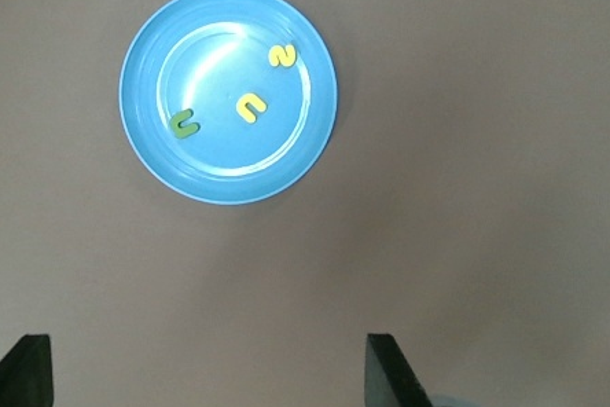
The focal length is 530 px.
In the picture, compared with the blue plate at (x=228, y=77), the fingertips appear lower.
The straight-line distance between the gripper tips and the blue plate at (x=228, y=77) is 35.7 cm.
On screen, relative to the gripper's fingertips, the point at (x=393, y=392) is lower.
